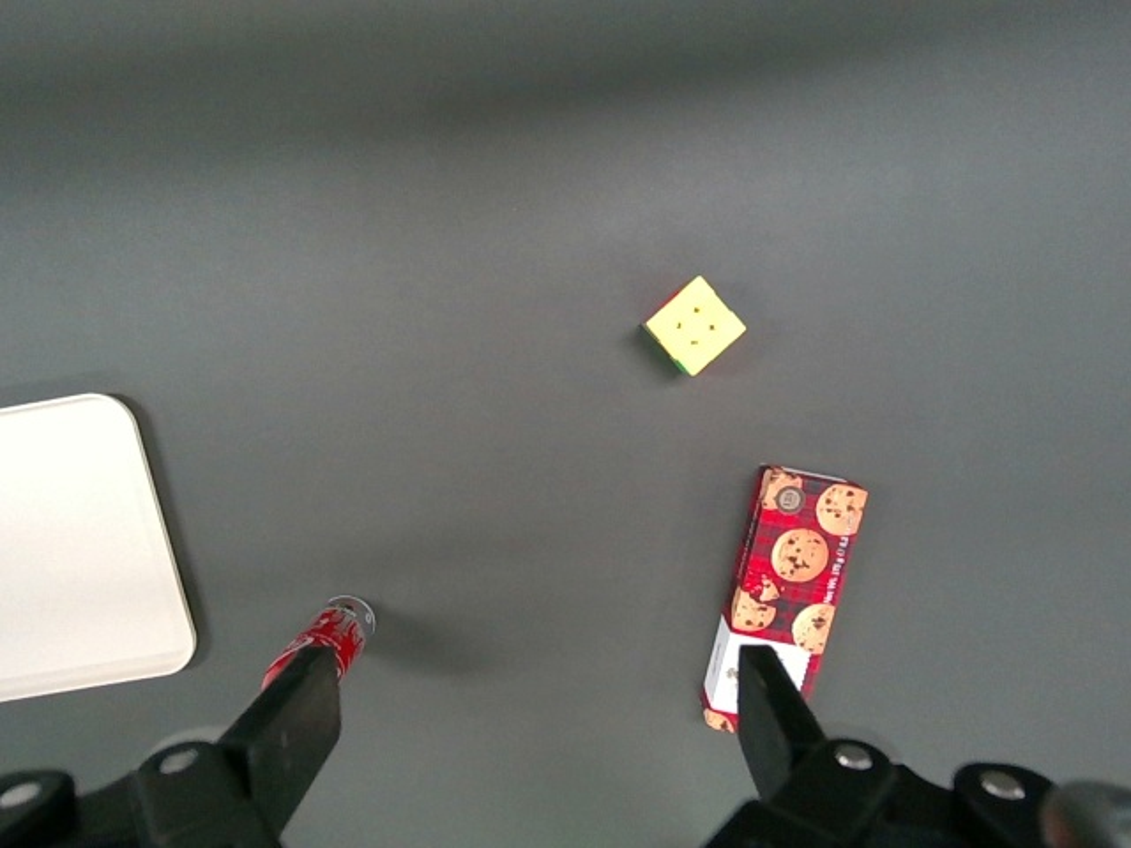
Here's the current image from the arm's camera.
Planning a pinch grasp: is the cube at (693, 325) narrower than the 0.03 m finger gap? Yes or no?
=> No.
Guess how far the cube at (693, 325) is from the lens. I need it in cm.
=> 52.9
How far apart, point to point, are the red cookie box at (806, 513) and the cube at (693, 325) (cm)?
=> 18.6
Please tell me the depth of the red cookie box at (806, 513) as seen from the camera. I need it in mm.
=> 568
